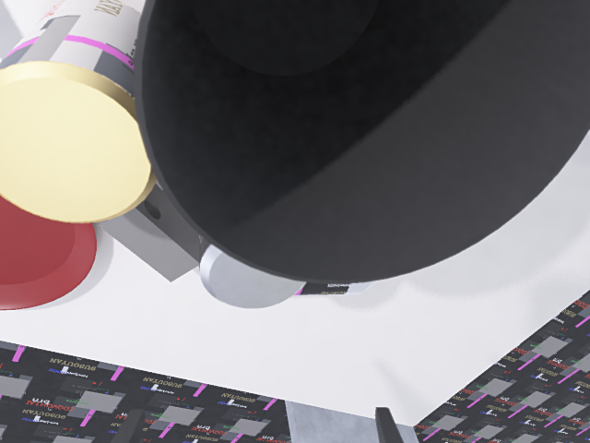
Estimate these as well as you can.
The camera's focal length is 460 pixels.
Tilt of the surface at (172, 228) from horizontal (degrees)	90°
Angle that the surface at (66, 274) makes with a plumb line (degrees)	56°
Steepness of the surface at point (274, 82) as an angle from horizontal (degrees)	86°
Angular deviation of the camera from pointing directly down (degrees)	39°
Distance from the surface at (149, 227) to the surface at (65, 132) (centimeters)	12 cm
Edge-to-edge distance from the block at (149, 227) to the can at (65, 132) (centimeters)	4 cm
